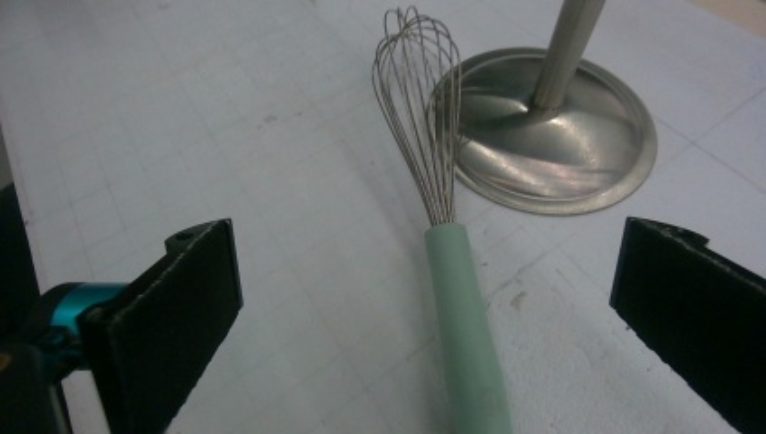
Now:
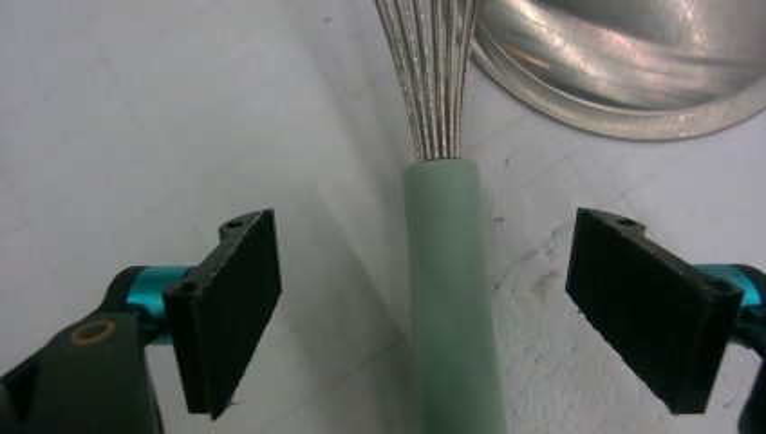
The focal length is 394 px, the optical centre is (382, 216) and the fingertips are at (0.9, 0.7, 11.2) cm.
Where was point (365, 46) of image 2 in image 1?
[395, 175]
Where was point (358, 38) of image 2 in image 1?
[391, 172]
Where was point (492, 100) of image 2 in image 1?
[471, 199]
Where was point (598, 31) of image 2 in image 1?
[530, 161]
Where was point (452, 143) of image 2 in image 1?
[450, 215]
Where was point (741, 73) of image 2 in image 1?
[612, 176]
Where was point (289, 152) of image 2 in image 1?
[354, 235]
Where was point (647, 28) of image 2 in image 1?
[557, 157]
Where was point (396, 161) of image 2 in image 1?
[419, 236]
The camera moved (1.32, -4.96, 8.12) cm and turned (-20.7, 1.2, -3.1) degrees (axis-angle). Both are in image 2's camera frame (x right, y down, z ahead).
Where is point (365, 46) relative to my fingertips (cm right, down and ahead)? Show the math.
Match in image 1: (395, 175)
Lens distortion: small
Without the rotation = (395, 175) rotated by (20.7, -1.2, 3.1) degrees = (394, 19)
Shift in x = 394 - 365 = 29 px
Pixels from centre = 394 - 382 = 12 px
Depth = (focal length * move right - pixels from centre * move ahead) / shift = (394 * 1.32 - 12 * 8.12) / 29 = (520.08 - 97.44) / 29 = 422.64 / 29 = 14.6 cm
Right of the camera = (x - centre x) * depth / focal length = (365 - 382) * 14.6 / 394 = -0.6 cm
Down from the camera = (y - centre y) * depth / focal length = (46 - 216) * 14.6 / 394 = -6.3 cm
Offset = (right, down, depth) - fingertips = (-0.6, -6.3, 14.6) - (0.9, 0.7, 11.2) = (-1.5, -7.0, 3.4) cm
Between the fingers? no
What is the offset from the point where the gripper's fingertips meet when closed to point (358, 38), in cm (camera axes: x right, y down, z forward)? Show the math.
Match in image 1: (391, 172)
Lens distortion: small
Without the rotation = (391, 172) rotated by (20.7, -1.2, 3.1) degrees = (390, 15)
Shift in x = 390 - 358 = 32 px
Pixels from centre = 390 - 382 = 8 px
Depth = (focal length * move right - pixels from centre * move ahead) / shift = (394 * 1.32 - 8 * 8.12) / 32 = (520.08 - 64.96) / 32 = 455.12 / 32 = 14.2 cm
Right of the camera = (x - centre x) * depth / focal length = (358 - 382) * 14.2 / 394 = -0.9 cm
Down from the camera = (y - centre y) * depth / focal length = (38 - 216) * 14.2 / 394 = -6.4 cm
Offset = (right, down, depth) - fingertips = (-0.9, -6.4, 14.2) - (0.9, 0.7, 11.2) = (-1.8, -7.1, 3.0) cm
Between the fingers? no
